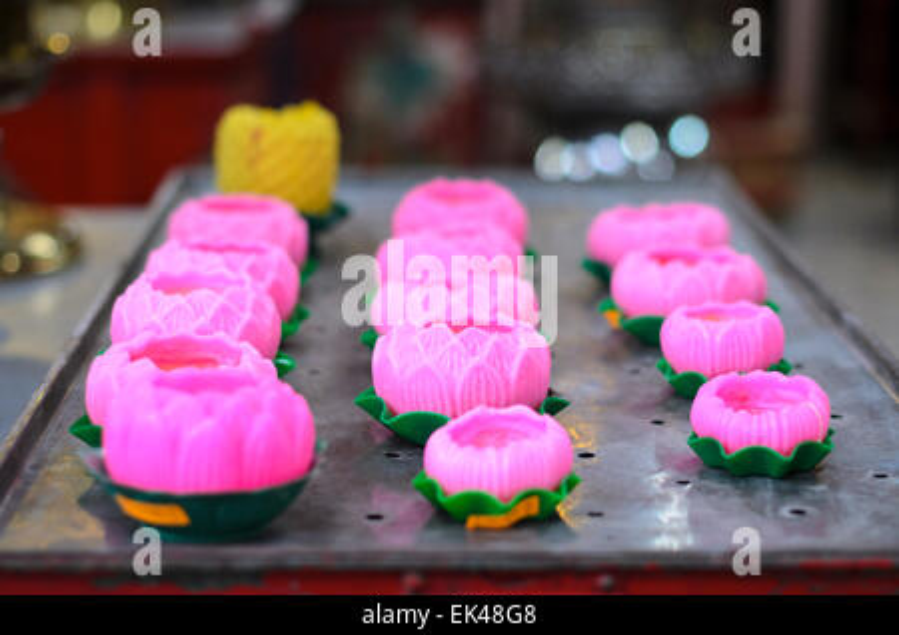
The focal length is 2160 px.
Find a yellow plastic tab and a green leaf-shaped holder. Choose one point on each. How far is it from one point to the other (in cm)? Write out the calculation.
Yellow plastic tab: pixel (154, 512), depth ~ 96.6 cm
Green leaf-shaped holder: pixel (198, 508), depth ~ 96.0 cm
Gap across the image ~ 2.1 cm
Depth gap = 96.6 - 96.0 = 0.6 cm
Distance = sqrt(gap across the image**2 + depth gap**2) = sqrt(2.1**2 + 0.6**2) = 2.2 cm
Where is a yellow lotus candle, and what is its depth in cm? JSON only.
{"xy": [280, 154], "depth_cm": 149.0}
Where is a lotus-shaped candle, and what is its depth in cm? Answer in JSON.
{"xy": [206, 452], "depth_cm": 96.2}
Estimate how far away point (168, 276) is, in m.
1.214
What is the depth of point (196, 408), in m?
0.975
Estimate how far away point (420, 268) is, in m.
1.285
